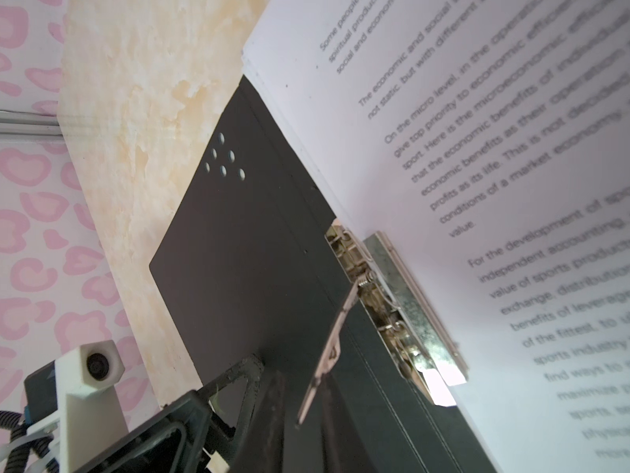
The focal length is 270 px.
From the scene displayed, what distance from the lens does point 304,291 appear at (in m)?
0.167

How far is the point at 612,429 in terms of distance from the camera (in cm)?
9.3

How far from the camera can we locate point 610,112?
0.258 ft

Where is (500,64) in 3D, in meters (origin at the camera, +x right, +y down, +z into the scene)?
(0.060, -0.052, 0.090)

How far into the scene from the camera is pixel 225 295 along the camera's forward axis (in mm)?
225

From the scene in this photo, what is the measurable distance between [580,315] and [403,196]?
2.69 inches

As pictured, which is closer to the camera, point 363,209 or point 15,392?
point 363,209

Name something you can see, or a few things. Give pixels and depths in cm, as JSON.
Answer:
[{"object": "metal clip", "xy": [404, 311], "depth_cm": 12.7}]

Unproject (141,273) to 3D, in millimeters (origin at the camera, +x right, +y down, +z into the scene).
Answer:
(-237, 47, 349)

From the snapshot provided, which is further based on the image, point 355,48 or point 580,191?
point 355,48

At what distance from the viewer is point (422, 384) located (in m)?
0.131

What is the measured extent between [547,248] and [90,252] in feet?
2.153

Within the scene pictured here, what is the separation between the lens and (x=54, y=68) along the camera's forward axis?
1.325 feet

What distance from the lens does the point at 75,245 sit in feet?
1.573

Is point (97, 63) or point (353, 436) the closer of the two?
point (353, 436)

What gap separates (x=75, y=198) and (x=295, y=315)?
57.7 cm

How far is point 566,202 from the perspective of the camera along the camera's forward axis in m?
0.088
